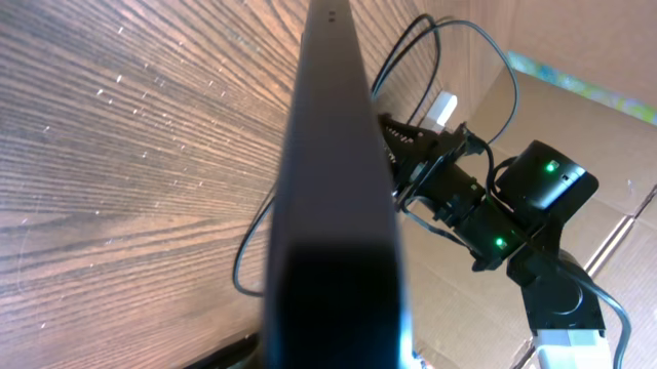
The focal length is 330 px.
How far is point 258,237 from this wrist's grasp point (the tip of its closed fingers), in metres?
0.272

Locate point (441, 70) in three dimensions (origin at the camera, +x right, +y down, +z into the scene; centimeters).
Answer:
(17.7, -18.1, 52.3)

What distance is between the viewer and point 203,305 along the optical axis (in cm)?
34.2

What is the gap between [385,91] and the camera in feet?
1.338

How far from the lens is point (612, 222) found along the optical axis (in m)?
0.798

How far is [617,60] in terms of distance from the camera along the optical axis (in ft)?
2.203

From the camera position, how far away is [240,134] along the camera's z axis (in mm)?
250

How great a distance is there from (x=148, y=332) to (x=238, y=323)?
0.914 ft

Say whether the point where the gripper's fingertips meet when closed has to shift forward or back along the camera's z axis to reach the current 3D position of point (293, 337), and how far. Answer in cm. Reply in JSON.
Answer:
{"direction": "back", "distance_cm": 5.3}

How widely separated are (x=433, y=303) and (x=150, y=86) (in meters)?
0.932

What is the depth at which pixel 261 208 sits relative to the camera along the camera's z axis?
0.329 metres

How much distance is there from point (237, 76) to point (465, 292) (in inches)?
34.96

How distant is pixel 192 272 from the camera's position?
11.64 inches

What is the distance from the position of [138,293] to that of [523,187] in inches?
13.79

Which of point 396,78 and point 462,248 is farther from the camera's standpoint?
point 462,248

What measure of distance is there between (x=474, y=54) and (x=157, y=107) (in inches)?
23.83

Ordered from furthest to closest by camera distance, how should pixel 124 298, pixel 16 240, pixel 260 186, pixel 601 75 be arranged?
pixel 601 75
pixel 260 186
pixel 124 298
pixel 16 240

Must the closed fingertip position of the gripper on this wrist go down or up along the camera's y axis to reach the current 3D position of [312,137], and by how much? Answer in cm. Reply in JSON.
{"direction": "up", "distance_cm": 4.2}

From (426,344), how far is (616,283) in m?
0.998

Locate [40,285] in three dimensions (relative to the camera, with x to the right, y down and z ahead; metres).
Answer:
(-0.164, 0.057, 0.188)

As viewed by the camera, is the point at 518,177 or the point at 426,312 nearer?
the point at 518,177

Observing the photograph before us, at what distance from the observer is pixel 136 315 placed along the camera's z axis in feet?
0.876

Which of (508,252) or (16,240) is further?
(508,252)

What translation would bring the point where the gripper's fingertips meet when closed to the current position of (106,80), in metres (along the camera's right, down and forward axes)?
(-0.106, -0.084, 0.063)

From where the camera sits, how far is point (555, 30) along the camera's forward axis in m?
0.687

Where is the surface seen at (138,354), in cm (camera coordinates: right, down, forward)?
(-17.2, 15.2, 29.7)

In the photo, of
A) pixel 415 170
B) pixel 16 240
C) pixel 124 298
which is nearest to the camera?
pixel 16 240
